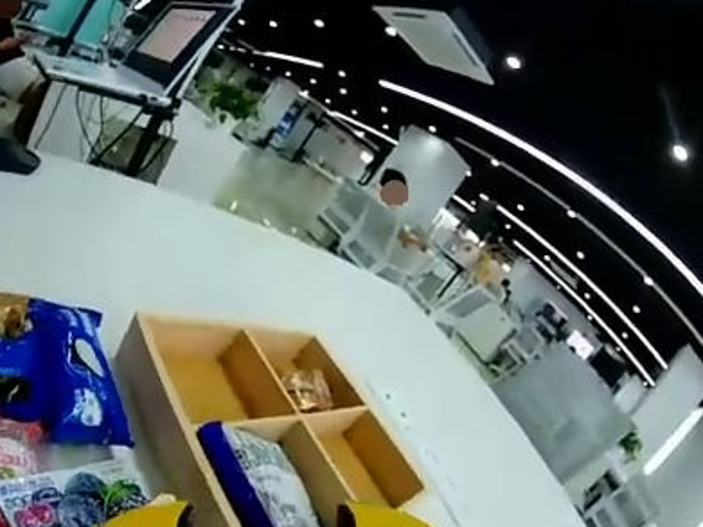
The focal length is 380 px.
Input: What depth does the camera see the small wrapped sweet at (x=306, y=389) at?
[A] 18.5 inches
[B] 12.8 inches
Output: [B]
Input: Where along the depth axis is the blue-white packet at (x=266, y=490), counting from the camera?
[A] 6.6 inches
[B] 30.2 inches
[C] 14.1 inches
Output: [A]
Input: How far off is the table at (x=234, y=256) from the blue-white packet at (x=266, y=490)?
[A] 17.2 inches
[B] 44.2 inches
[C] 71.0 inches
[D] 27.6 inches
Output: [A]
Input: Please determine whether the table at (x=234, y=256) is closer to the camera than pixel (x=31, y=157).
[A] No
[B] Yes
Output: [A]
Input: How much distance separates the camera from pixel (x=374, y=133)?
[A] 420.6 inches
[B] 57.6 inches
[C] 216.8 inches
[D] 111.8 inches
Output: [C]
